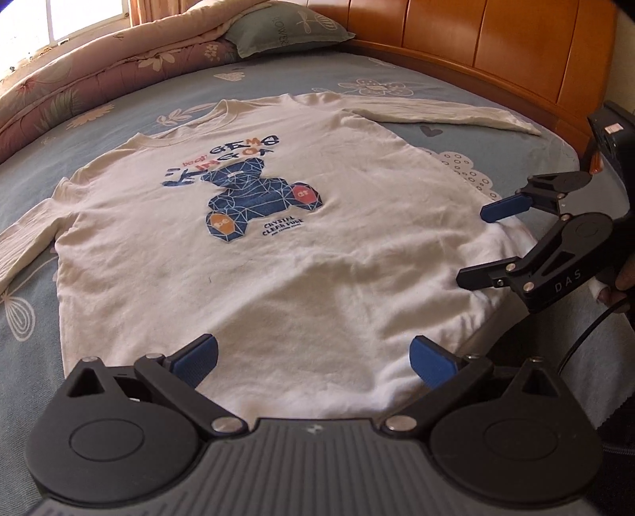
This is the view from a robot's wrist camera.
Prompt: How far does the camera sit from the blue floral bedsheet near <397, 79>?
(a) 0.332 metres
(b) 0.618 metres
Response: b

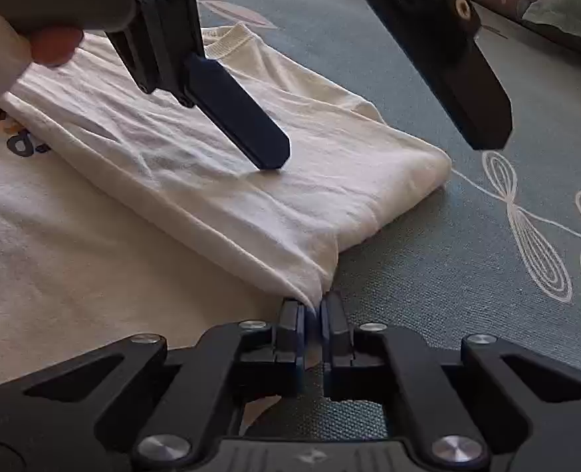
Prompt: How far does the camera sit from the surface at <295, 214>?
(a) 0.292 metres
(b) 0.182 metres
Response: b

